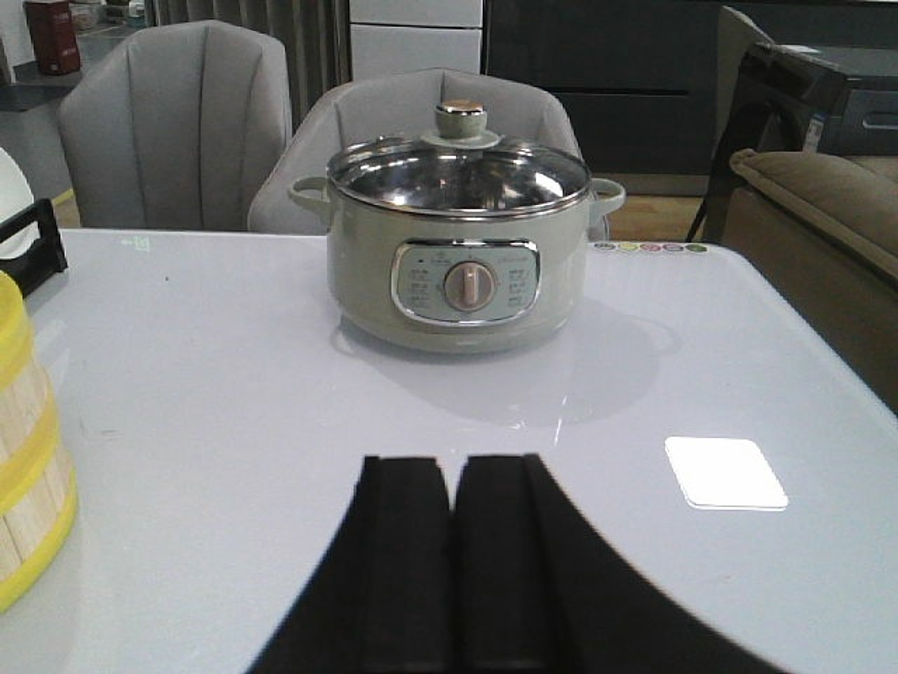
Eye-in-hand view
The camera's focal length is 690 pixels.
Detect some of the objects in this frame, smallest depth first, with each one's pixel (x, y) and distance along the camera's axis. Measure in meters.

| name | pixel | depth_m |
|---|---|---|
| white square coaster | [712, 473] | 0.484 |
| gray upholstered chair | [352, 113] | 0.950 |
| brown cushion | [850, 202] | 1.275 |
| brown sofa | [821, 229] | 1.320 |
| gray upholstered chair | [180, 125] | 1.411 |
| black appliance | [832, 100] | 1.639 |

